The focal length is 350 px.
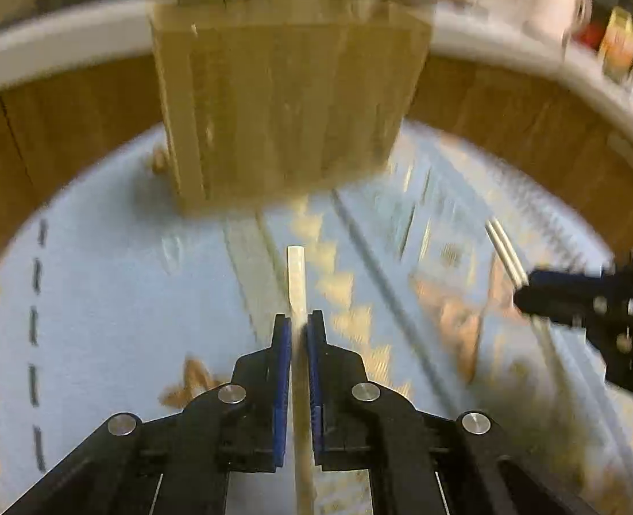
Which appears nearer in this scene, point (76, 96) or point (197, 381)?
point (197, 381)

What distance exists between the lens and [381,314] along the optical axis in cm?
21.9

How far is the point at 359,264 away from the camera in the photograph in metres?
0.240

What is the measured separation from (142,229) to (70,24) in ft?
0.786

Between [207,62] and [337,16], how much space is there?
0.075 meters

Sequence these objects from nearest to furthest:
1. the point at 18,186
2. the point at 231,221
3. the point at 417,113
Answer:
the point at 231,221 → the point at 18,186 → the point at 417,113

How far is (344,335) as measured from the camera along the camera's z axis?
20.6 cm

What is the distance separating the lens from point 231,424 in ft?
0.245

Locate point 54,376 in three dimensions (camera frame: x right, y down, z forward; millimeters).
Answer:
(-152, 73, 157)

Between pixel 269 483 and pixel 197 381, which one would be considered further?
pixel 197 381

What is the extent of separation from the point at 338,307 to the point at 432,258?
0.085m

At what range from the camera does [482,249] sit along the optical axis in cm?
26.6

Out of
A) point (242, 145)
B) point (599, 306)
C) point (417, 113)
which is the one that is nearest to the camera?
point (599, 306)

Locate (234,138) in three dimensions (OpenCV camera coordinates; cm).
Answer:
(-5.0, -7.3, 20.4)

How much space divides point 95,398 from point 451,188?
321 millimetres

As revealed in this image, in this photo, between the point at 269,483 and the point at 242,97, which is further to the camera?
the point at 242,97

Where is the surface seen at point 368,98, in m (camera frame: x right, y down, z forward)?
(0.037, -0.108, 0.223)

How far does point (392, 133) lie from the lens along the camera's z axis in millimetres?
268

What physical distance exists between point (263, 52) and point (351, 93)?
71 mm

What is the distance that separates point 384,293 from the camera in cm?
22.8

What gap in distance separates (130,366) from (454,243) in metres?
0.243

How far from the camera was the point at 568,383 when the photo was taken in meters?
0.200

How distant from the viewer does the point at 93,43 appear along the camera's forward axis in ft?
0.844
